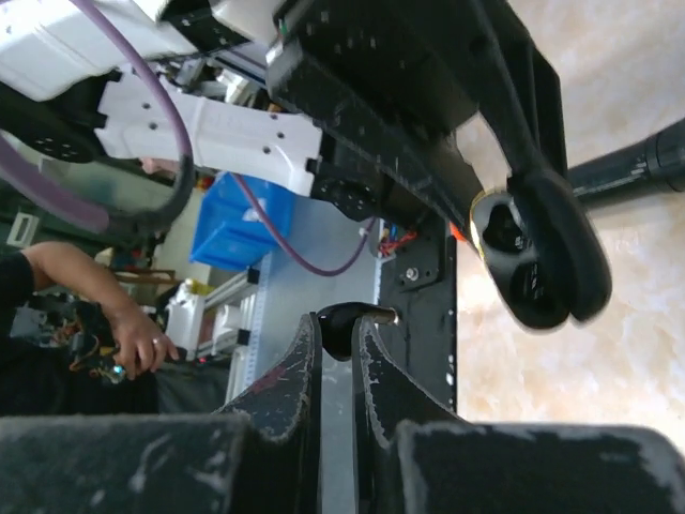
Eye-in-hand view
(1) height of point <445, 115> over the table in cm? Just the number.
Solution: 20.4
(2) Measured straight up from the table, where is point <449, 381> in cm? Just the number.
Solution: 0.0
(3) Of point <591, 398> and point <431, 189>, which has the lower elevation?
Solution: point <591, 398>
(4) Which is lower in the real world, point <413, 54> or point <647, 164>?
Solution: point <647, 164>
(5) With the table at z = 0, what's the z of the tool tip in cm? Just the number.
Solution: 24.1
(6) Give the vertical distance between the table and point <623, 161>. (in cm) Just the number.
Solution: 3.9
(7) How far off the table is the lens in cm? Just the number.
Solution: 32.0
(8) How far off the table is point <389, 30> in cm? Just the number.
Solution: 25.0
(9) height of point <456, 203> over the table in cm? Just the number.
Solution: 20.2
